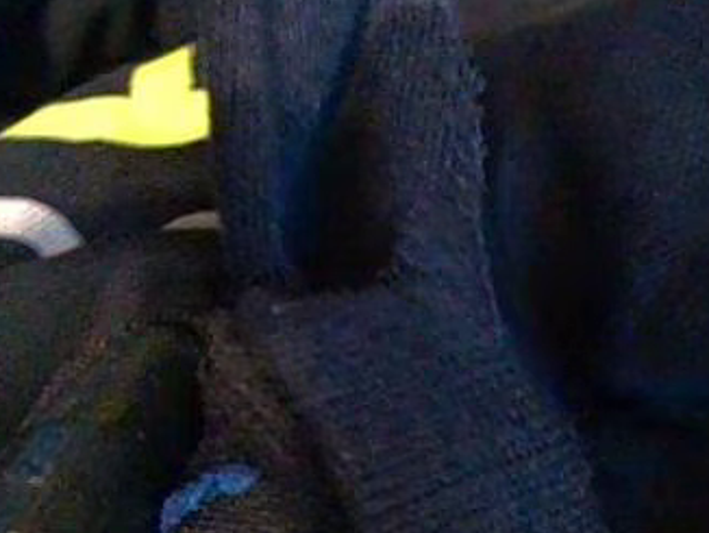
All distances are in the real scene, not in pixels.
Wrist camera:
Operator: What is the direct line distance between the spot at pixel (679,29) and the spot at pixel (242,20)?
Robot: Straight-line distance, the spot at pixel (679,29) to the spot at pixel (242,20): 3.9 centimeters.
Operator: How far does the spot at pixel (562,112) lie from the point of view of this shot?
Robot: The spot at pixel (562,112) is at a depth of 8.5 centimeters.
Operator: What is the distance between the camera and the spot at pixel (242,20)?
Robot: Relative to the camera, the spot at pixel (242,20) sits at a depth of 8.0 centimeters.
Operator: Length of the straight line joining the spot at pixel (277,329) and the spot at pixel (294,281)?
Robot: The spot at pixel (277,329) and the spot at pixel (294,281) sit about 1.0 centimeters from each other.
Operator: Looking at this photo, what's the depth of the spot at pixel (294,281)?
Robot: From the viewpoint of this photo, the spot at pixel (294,281) is 8.4 centimeters away.
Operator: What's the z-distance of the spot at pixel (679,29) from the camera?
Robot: The spot at pixel (679,29) is at a depth of 7.7 centimeters.
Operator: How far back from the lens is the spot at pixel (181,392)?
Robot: The spot at pixel (181,392) appears at a camera distance of 8.3 centimeters.
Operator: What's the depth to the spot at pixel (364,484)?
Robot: The spot at pixel (364,484) sits 6.8 centimeters from the camera.
